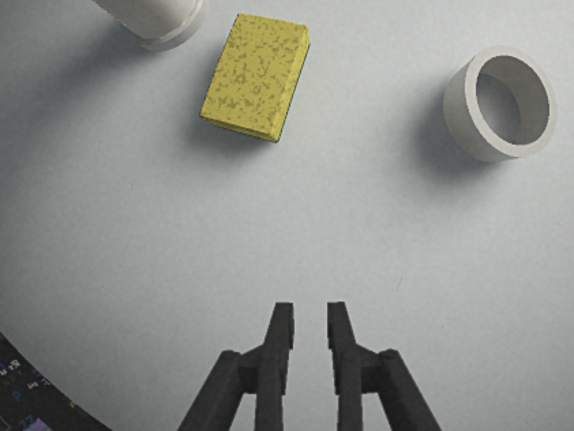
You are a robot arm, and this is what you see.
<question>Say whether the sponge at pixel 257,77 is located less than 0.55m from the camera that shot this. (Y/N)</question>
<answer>Y</answer>
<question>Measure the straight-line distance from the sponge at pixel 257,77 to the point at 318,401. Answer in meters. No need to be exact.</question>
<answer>0.30m</answer>
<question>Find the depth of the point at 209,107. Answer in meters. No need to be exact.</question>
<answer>0.23m</answer>
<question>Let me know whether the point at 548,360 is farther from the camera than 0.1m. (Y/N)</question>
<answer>Y</answer>
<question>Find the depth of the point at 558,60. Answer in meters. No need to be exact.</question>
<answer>0.22m</answer>
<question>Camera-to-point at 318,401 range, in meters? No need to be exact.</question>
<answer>0.28m</answer>
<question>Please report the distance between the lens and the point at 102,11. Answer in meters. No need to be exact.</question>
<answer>0.27m</answer>
